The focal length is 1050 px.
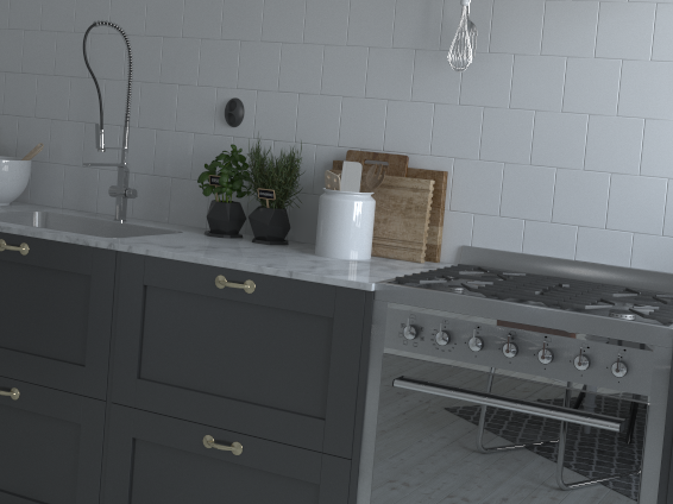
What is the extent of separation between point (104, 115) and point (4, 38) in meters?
0.59

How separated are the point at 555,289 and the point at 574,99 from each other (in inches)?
22.5

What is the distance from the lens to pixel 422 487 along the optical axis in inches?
108

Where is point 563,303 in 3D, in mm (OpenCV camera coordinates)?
(565, 129, 2612)

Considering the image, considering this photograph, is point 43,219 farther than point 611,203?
Yes

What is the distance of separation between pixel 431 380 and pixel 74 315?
119 centimetres

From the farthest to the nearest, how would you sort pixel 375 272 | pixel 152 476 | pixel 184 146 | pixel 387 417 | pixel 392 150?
pixel 184 146
pixel 392 150
pixel 152 476
pixel 375 272
pixel 387 417

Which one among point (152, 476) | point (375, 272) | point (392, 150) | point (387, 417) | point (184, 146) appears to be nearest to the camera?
point (387, 417)

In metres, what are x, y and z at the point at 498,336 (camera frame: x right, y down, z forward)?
(0.40, 0.21, 2.62)

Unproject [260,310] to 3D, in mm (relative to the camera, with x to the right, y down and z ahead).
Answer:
(-207, 162, 2949)

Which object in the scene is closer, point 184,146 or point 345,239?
point 345,239

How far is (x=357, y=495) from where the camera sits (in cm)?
284

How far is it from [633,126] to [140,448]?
68.0 inches

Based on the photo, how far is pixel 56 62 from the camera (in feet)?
13.3

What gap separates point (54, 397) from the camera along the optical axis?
332cm

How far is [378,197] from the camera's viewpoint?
334 cm

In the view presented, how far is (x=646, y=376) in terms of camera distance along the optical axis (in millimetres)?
2446

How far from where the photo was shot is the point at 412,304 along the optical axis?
2726mm

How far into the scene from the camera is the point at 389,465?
9.13 ft

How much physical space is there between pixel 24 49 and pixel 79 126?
41 cm

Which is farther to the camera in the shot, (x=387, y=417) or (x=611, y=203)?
(x=611, y=203)

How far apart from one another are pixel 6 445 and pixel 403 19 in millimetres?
1849

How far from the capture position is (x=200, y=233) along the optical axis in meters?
3.60
